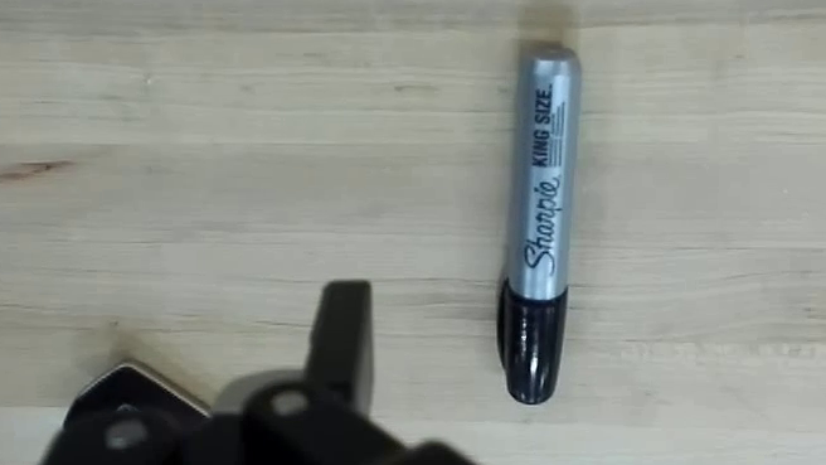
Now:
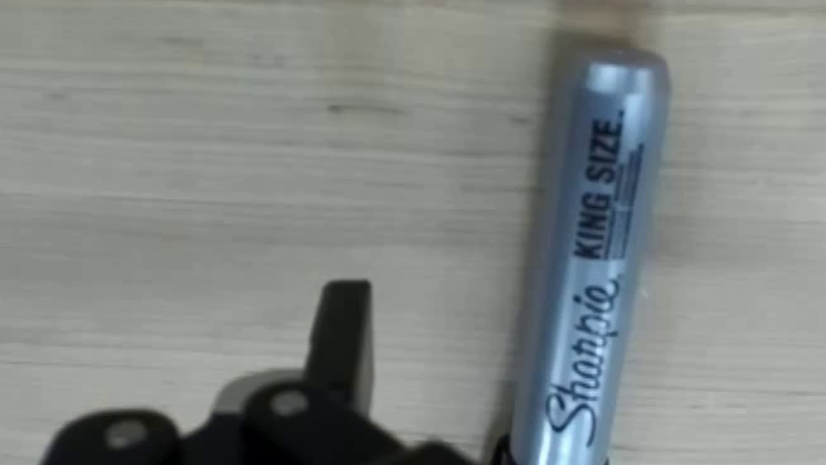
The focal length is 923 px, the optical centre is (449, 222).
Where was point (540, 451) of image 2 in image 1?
[525, 281]
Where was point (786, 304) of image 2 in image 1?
[670, 192]
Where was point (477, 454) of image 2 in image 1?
[492, 292]
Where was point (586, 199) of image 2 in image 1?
[536, 133]
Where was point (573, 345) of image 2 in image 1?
[536, 216]
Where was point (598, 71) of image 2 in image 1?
[538, 63]
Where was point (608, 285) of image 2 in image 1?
[553, 181]
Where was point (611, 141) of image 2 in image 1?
[546, 101]
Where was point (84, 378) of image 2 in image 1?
[262, 251]
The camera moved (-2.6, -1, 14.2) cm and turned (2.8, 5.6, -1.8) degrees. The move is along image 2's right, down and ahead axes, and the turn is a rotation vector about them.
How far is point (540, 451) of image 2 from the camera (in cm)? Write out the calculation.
Same point in image 1: (525, 281)
Lens distortion: small
Without the rotation = (525, 281) rotated by (-2.8, -5.6, 1.8) degrees = (432, 327)
Parallax in y = 327 - 451 = -124 px
Pixels from centre = 327 - 222 = 105 px
Depth = (focal length · move down - pixels from centre · move ahead) / parallax = (923 · (-1) - 105 · 14.2) / (-124) = (-923 - 1491) / (-124) = -2414 / (-124) = 19.5 cm
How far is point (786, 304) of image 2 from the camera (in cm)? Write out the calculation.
Same point in image 1: (670, 192)
Lens distortion: small
Without the rotation = (670, 192) rotated by (-2.8, -5.6, 1.8) degrees = (577, 243)
Parallax in x = 577 - 786 = -209 px
Pixels from centre = 577 - 449 = 128 px
Depth = (focal length · move right - pixels from centre · move ahead) / parallax = (923 · (-2.6) - 128 · 14.2) / (-209) = (-2399.8 - 1817.6) / (-209) = -4217.4 / (-209) = 20.2 cm
